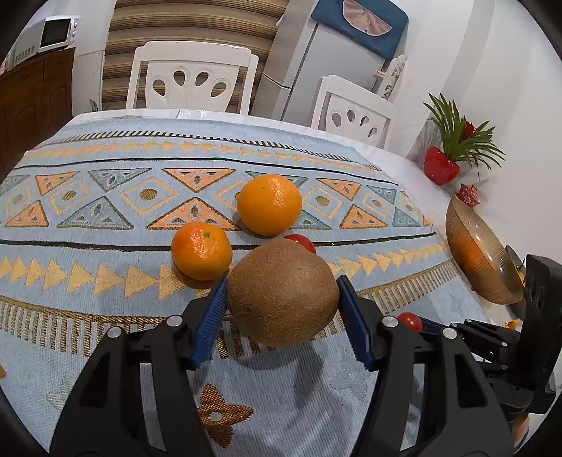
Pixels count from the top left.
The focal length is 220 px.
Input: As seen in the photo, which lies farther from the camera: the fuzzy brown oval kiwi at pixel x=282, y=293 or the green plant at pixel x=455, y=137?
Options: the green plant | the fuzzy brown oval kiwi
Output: the green plant
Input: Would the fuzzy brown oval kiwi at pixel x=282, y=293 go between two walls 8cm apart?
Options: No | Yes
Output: Yes
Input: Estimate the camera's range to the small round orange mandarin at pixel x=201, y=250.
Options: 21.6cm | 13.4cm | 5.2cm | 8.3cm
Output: 13.4cm
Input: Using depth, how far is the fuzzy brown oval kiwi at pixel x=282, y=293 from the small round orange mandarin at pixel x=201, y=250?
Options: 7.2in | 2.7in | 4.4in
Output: 2.7in
